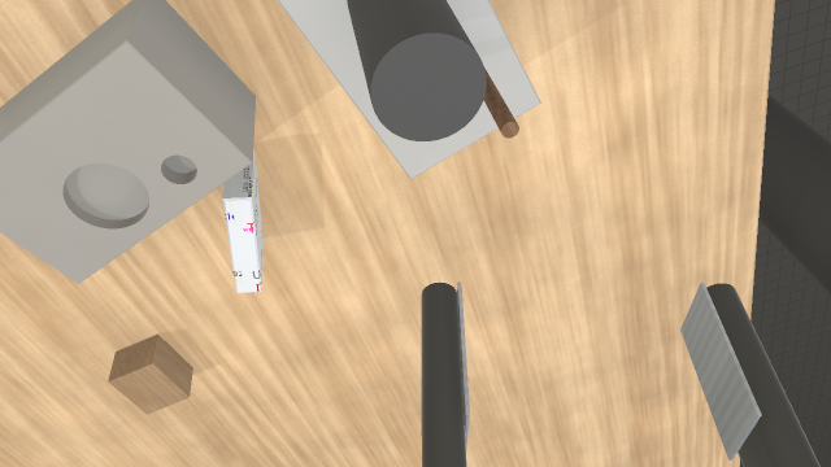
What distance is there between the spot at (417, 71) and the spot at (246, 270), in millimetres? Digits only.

167

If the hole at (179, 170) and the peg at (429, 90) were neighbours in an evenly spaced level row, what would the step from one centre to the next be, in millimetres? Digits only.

98

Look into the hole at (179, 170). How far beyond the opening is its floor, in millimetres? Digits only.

7

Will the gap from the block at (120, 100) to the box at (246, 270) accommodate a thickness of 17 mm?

nope

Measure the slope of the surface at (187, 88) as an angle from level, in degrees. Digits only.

89

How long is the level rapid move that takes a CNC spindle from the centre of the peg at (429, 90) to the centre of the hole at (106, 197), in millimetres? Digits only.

125

